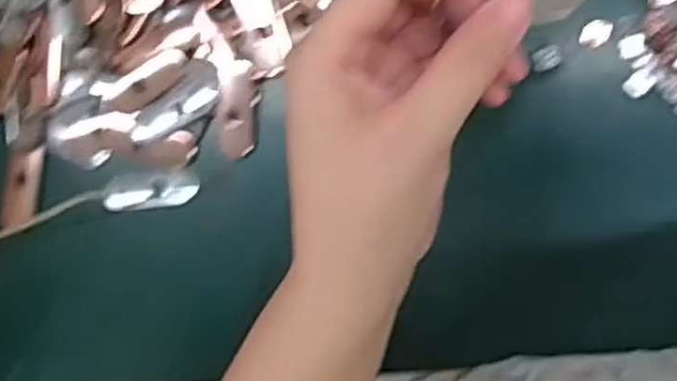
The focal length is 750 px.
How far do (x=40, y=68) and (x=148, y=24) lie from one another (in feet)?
0.225

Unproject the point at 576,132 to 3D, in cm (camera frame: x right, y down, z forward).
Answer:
(11.7, -2.8, 35.5)

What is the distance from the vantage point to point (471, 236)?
0.374 m

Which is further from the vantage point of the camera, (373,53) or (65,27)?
(65,27)

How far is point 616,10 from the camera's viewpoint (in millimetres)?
346

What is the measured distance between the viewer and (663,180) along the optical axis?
0.350 meters

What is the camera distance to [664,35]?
1.118ft

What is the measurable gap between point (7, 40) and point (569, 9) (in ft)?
0.991

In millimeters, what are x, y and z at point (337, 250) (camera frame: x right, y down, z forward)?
(1, 18, 244)

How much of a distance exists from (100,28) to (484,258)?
0.773ft

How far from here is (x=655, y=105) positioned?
1.137 ft

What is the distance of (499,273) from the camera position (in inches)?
14.62

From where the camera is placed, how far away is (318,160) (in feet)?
0.784

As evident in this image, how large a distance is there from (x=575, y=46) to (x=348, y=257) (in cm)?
18.2

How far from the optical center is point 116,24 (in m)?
0.407

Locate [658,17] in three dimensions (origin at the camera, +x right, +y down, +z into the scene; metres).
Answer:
(0.155, -0.083, 0.340)

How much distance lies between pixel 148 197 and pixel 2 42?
11.8 centimetres

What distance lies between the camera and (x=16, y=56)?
1.392 ft

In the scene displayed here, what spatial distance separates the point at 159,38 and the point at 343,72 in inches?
7.99
